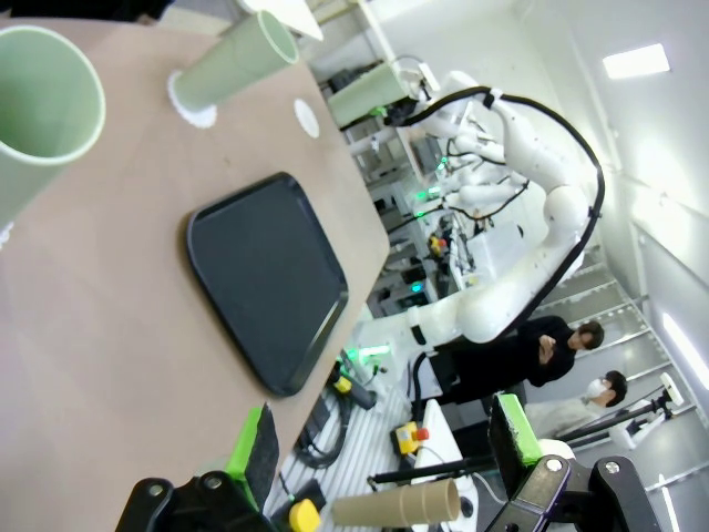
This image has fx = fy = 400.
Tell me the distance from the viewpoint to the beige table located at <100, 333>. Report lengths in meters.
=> 0.297
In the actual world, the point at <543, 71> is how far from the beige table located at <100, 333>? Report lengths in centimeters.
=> 526.2
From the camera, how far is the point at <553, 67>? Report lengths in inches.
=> 154.4
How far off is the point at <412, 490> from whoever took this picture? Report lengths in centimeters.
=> 67.8
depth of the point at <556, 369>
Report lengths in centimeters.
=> 225.6
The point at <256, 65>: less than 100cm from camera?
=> yep
